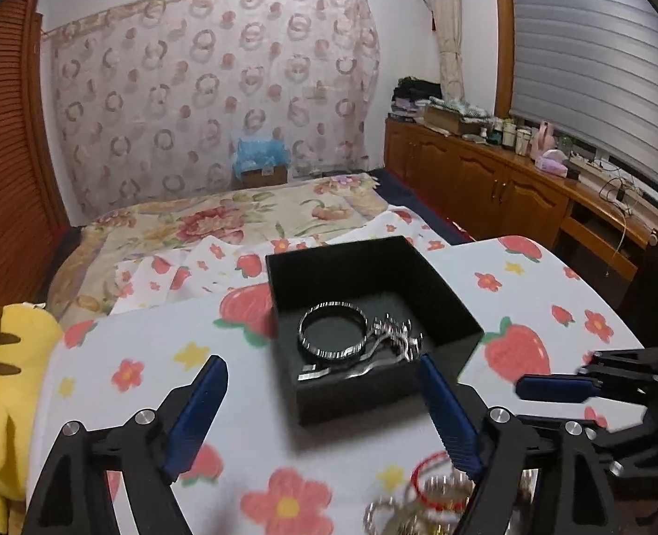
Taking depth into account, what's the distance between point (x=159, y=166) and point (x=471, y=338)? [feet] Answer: 6.7ft
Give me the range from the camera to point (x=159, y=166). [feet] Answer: 5.3ft
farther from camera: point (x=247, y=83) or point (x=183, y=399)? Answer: point (x=247, y=83)
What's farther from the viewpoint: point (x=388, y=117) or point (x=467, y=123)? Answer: point (x=388, y=117)
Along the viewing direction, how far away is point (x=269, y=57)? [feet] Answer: 4.9ft
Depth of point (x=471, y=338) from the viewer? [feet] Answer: 0.5ft
